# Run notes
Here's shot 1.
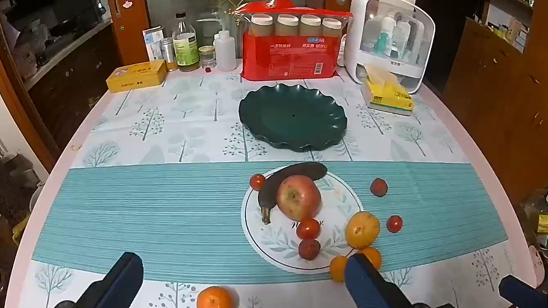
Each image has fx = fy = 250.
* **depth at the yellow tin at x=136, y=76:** 0.672 m
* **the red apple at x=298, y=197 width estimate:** 0.062 m
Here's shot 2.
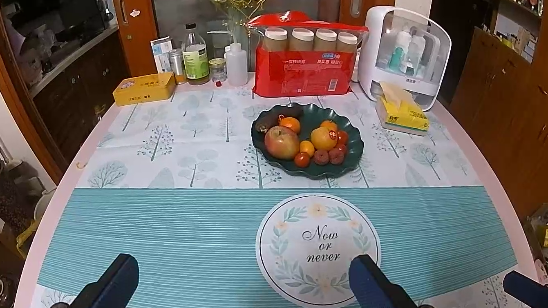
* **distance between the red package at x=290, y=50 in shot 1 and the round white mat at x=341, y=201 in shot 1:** 0.437 m
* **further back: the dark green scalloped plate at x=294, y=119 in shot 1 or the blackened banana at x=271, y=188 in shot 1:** the dark green scalloped plate
